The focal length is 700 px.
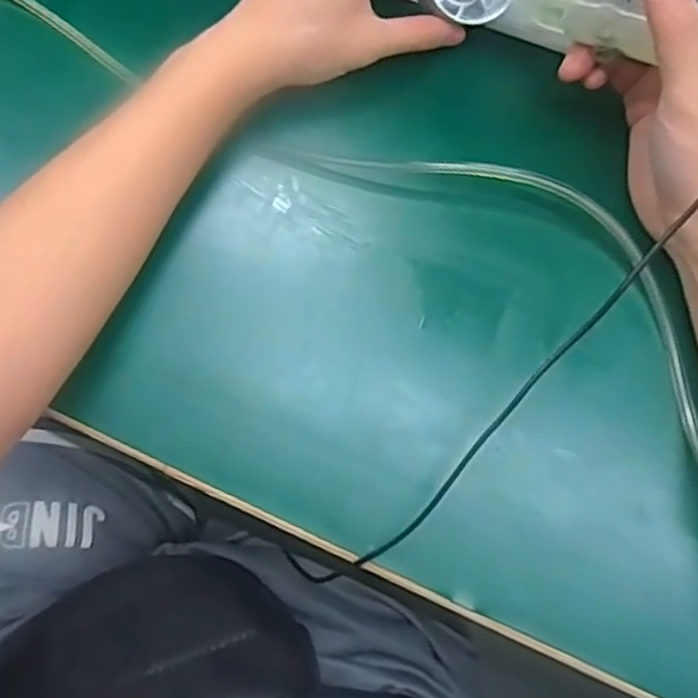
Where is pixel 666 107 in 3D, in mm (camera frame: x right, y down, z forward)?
(141, -108, 314)

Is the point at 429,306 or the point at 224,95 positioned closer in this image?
the point at 224,95

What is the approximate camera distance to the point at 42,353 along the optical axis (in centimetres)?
32.1

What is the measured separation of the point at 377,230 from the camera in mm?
388

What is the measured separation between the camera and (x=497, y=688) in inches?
23.13

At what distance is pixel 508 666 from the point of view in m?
0.589

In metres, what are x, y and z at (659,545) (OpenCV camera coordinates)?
(0.146, 0.091, 0.365)

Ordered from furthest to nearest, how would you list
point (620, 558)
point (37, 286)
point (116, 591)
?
point (116, 591)
point (620, 558)
point (37, 286)

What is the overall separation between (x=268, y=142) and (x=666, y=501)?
26.9 centimetres

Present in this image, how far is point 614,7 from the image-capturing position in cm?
32.1

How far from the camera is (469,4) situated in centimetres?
39.2

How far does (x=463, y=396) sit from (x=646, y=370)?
0.304 ft

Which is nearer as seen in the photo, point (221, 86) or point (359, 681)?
point (221, 86)

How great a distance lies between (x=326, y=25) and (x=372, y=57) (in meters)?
0.038

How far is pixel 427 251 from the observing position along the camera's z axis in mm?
388

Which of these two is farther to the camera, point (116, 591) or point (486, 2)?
point (116, 591)

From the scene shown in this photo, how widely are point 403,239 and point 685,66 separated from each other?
0.156 meters

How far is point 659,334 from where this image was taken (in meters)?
0.369

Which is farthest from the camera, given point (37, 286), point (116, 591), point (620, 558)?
point (116, 591)

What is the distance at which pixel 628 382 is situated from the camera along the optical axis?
0.370m

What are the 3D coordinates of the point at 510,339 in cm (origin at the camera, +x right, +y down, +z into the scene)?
(8.2, -0.7, 37.1)

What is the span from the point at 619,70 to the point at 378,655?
0.405m

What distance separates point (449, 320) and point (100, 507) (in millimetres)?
325
